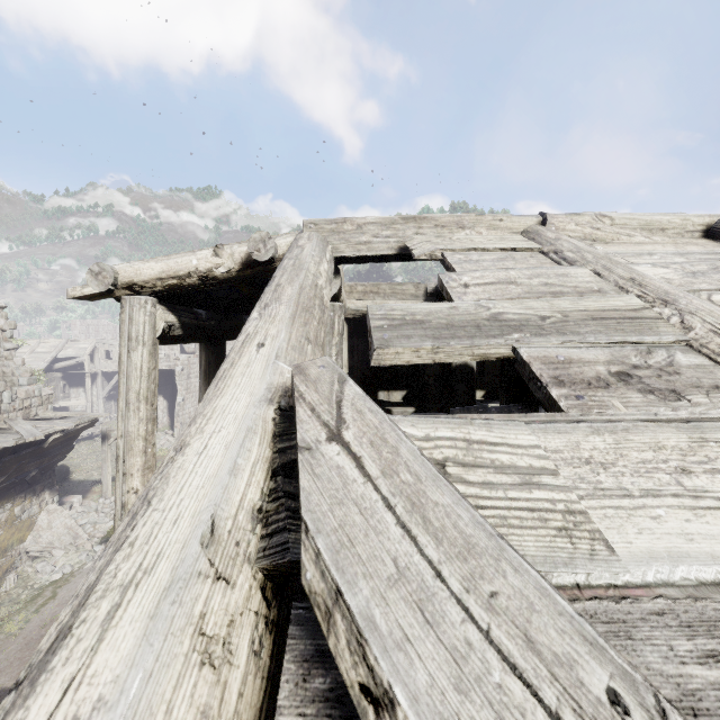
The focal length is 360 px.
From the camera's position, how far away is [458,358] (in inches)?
79.6

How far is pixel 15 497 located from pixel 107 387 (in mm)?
25447

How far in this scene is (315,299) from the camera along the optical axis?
8.20 feet

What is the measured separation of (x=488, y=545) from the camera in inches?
33.4

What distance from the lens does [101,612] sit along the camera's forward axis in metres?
0.76

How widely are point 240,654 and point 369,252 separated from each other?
366 centimetres

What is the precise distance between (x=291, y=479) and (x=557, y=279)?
252 centimetres

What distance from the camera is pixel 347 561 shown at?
0.72m

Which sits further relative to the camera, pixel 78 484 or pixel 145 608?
pixel 78 484

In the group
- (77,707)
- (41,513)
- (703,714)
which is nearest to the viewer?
(77,707)

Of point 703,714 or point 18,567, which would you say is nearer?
point 703,714

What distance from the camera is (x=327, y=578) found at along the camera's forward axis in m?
0.70

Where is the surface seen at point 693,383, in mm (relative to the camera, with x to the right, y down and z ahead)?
(1560, 108, 1684)

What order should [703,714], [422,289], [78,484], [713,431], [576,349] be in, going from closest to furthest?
[703,714] < [713,431] < [576,349] < [422,289] < [78,484]

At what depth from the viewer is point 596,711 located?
1.96 feet

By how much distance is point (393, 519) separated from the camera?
84 centimetres

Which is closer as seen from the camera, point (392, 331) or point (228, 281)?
point (392, 331)

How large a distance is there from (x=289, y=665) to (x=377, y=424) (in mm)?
623

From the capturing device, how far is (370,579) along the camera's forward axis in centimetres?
70

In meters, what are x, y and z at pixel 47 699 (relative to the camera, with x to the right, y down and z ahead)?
(-0.56, 0.61, 0.64)

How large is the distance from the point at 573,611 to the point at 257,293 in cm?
597

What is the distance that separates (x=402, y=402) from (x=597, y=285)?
8.05 meters

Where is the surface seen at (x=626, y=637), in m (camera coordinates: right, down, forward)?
(0.60, 0.62, 0.81)
